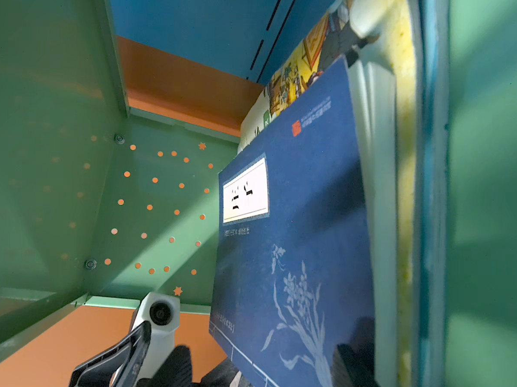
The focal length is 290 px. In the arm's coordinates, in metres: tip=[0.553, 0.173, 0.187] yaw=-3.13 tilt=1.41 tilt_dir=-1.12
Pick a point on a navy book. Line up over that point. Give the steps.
Navy book: at (295, 235)
Going straight down, the gripper lands at: (379, 367)
Error right in the picture: about -0.005 m
Error up in the picture: about 0.049 m
Picture right, in the arm's axes = (cos(yaw), sin(yaw)) = (cos(-3.13), sin(-3.13)) = (-1.000, -0.012)
Picture up, in the arm's axes = (-sin(yaw), cos(yaw)) = (0.012, -1.000)
Move = error right * picture right + error up * picture up = -0.005 * (-1.000, -0.012) + 0.049 * (0.012, -1.000) = (0.006, -0.049) m
New position = tip + move = (0.553, 0.173) + (0.006, -0.049) = (0.559, 0.124) m
Distance to move = sqrt(0.006^2 + (-0.049)^2) = 0.049 m
Lined up already (within 0.02 m)? 0.049 >= 0.02, so no
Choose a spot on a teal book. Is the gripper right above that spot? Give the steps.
Teal book: at (429, 169)
Going straight down, the gripper lands at: (379, 367)
Error right in the picture: about 0.053 m
Error up in the picture: about 0.046 m
Picture right, in the arm's axes = (cos(yaw), sin(yaw)) = (cos(-3.13), sin(-3.13)) = (-1.000, -0.012)
Picture up, in the arm's axes = (-sin(yaw), cos(yaw)) = (0.012, -1.000)
Move = error right * picture right + error up * picture up = 0.053 * (-1.000, -0.012) + 0.046 * (0.012, -1.000) = (-0.052, -0.047) m
New position = tip + move = (0.553, 0.173) + (-0.052, -0.047) = (0.501, 0.126) m
Distance to move = sqrt((-0.052)^2 + (-0.047)^2) = 0.070 m
Lined up (within 0.02 m)? 0.070 >= 0.02, so no
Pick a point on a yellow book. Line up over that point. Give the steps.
Yellow book: at (304, 65)
Going straight down, the gripper lands at: (379, 367)
Error right in the picture: about 0.019 m (measured parallel to the ground, though from here the point appears left of the landing spot)
Error up in the picture: about 0.146 m
Picture right, in the arm's axes = (cos(yaw), sin(yaw)) = (cos(-3.13), sin(-3.13)) = (-1.000, -0.012)
Picture up, in the arm's axes = (-sin(yaw), cos(yaw)) = (0.012, -1.000)
Move = error right * picture right + error up * picture up = 0.019 * (-1.000, -0.012) + 0.146 * (0.012, -1.000) = (-0.017, -0.146) m
New position = tip + move = (0.553, 0.173) + (-0.017, -0.146) = (0.536, 0.027) m
Distance to move = sqrt((-0.017)^2 + (-0.146)^2) = 0.147 m
Lined up already (within 0.02 m)? 0.147 >= 0.02, so no
